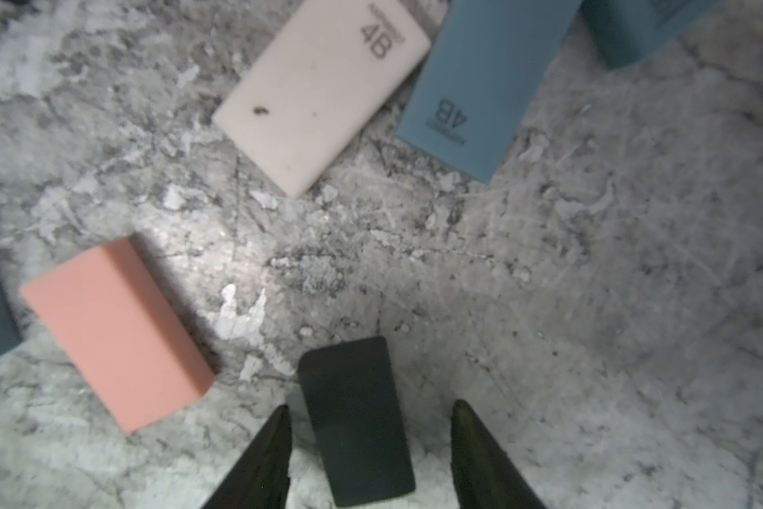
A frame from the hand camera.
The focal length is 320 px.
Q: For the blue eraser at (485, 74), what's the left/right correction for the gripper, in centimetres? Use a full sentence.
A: The lateral move that lines the hand up with the blue eraser at (485, 74) is 2.4 cm right.
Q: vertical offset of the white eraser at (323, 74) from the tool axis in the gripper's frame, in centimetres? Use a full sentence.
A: On the wrist cam picture, the white eraser at (323, 74) is away from where the fingers aim, vertically, by 8.7 cm up.
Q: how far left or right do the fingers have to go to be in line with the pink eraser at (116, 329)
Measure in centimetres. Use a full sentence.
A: Seen from the wrist camera, the pink eraser at (116, 329) is offset from the fingertips by 6.5 cm left.
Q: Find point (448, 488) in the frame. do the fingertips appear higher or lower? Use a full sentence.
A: The fingertips are higher in the frame.
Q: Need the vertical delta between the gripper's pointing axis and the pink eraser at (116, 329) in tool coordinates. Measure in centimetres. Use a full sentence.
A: In end-effector coordinates, the vertical delta from the gripper's pointing axis to the pink eraser at (116, 329) is 3.4 cm up.
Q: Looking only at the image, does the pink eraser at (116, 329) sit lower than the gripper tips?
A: No.
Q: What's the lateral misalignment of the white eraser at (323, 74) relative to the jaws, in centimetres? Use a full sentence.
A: The left/right gap between the gripper fingers and the white eraser at (323, 74) measures 1.1 cm left.
